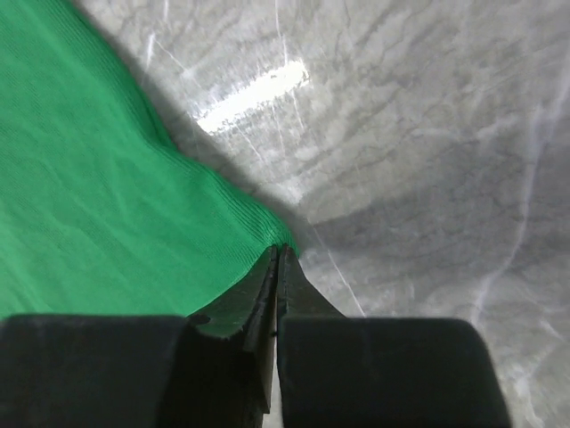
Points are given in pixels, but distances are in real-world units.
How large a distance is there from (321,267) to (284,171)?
0.154 feet

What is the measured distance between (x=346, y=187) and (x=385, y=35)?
2.24 inches

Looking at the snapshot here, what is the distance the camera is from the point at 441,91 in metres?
0.120

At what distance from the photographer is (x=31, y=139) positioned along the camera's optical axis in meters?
0.187

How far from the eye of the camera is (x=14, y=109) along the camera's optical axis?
7.18 inches

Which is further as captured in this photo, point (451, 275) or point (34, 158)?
point (34, 158)

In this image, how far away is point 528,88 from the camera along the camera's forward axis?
11.2cm

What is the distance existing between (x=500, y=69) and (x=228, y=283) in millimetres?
146

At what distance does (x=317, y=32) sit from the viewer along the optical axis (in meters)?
0.126

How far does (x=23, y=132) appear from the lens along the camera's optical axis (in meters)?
0.187

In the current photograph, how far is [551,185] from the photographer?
12.0 centimetres

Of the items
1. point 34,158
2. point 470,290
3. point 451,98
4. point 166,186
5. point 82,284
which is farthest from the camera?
point 82,284

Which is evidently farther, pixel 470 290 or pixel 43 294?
pixel 43 294

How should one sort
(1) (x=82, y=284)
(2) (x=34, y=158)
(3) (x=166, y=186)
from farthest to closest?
(1) (x=82, y=284)
(2) (x=34, y=158)
(3) (x=166, y=186)

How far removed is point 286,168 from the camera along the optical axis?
149mm

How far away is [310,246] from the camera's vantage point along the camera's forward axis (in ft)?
0.521

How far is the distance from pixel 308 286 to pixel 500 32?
9.9cm

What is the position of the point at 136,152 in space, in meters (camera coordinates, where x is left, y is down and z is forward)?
(0.073, -0.028, 0.164)

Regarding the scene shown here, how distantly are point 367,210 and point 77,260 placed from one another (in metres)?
0.179

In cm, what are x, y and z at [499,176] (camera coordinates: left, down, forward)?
(-7.4, -1.3, 12.4)

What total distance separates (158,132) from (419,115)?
112 millimetres

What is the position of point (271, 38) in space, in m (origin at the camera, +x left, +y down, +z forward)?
(0.008, -0.065, 0.131)
